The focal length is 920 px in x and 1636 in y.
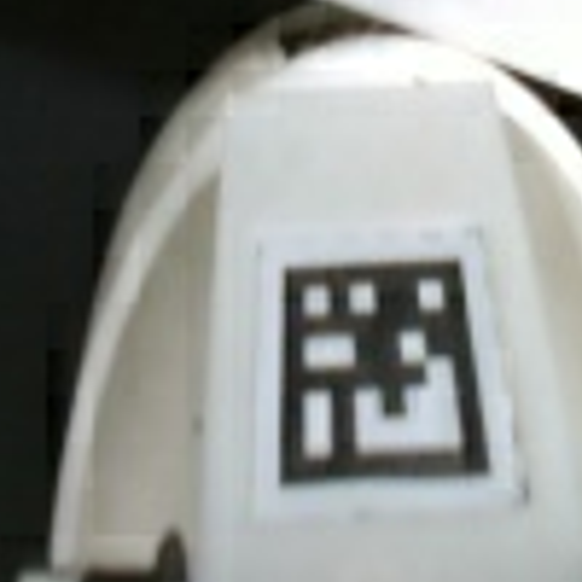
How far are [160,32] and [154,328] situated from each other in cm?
2.9

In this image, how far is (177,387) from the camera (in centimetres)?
15.9

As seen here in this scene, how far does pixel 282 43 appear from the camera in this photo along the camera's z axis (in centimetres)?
15.0

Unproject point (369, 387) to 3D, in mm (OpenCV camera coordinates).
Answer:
(8, 6, 95)

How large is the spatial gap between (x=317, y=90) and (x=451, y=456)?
4.0 centimetres

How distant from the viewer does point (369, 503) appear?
0.291 ft

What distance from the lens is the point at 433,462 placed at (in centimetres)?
9.0

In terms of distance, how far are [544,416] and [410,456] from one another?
0.55 inches

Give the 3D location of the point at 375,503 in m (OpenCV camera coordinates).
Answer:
(0.008, 0.011, 0.089)

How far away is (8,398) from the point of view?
6.48 inches

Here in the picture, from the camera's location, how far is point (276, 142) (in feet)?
0.374

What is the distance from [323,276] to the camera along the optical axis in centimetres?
10.3

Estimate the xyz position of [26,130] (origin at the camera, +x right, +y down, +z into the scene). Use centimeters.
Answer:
(-4.5, -1.5, 15.8)

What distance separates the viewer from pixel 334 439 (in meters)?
0.093

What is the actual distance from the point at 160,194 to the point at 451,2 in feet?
0.155

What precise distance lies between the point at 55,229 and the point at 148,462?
0.028 m

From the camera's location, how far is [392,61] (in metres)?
0.129
